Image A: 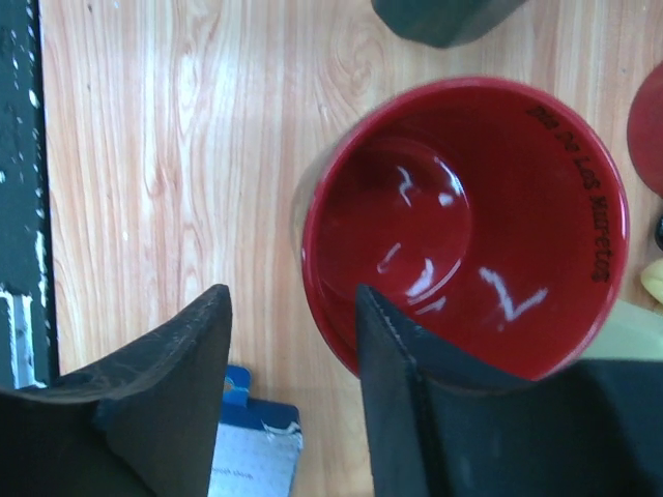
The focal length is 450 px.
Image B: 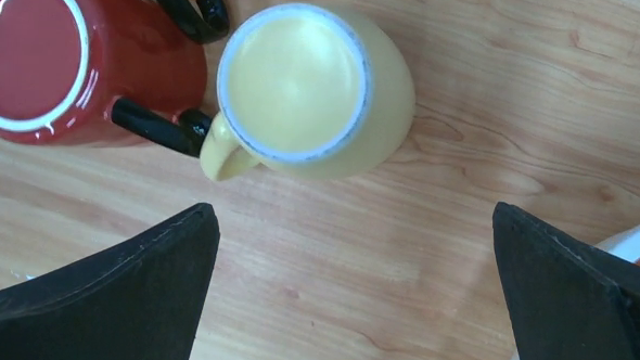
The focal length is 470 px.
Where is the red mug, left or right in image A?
Right
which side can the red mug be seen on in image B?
Left
